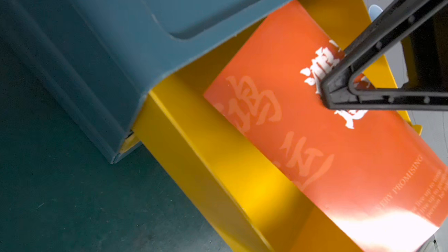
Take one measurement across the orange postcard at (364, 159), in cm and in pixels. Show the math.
Real size ≈ 12.8 cm
Opposite edges: (245, 43), (436, 229)
Apparent size = √((436 - 245)² + (229 - 43)²) = 267 px
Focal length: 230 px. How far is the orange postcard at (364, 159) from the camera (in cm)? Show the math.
Distance = focal length · real size / apparent size = 230 · 12.8 / 267 = 11.0 cm
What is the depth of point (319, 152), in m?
0.113
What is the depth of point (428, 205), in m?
0.116
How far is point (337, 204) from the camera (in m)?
0.115
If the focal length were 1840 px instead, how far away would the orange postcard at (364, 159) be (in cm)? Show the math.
Distance = focal length · real size / apparent size = 1840 · 12.8 / 267 = 88.2 cm
